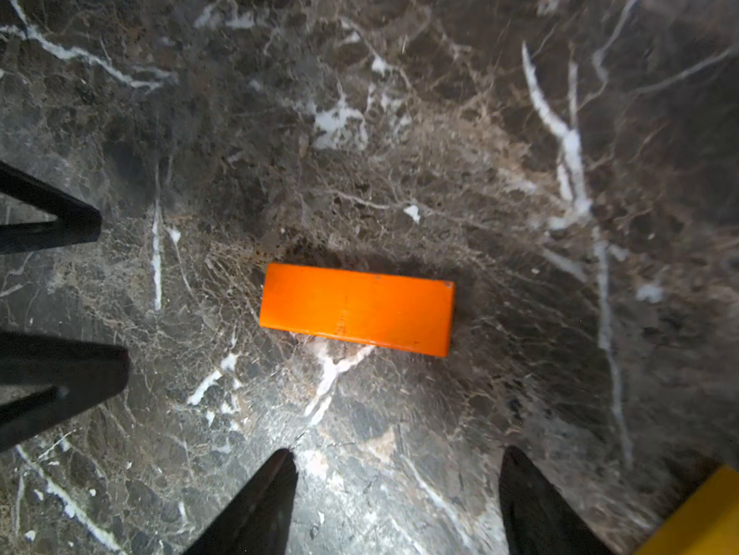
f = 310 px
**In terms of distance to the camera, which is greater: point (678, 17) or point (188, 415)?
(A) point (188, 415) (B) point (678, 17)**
(A) point (188, 415)

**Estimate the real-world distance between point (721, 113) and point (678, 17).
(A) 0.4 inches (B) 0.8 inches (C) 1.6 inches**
(C) 1.6 inches

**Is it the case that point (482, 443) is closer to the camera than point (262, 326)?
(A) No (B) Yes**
(B) Yes

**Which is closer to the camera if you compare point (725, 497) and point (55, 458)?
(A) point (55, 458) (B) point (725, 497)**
(B) point (725, 497)

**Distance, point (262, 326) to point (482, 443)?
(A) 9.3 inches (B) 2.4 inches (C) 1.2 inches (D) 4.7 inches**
(D) 4.7 inches

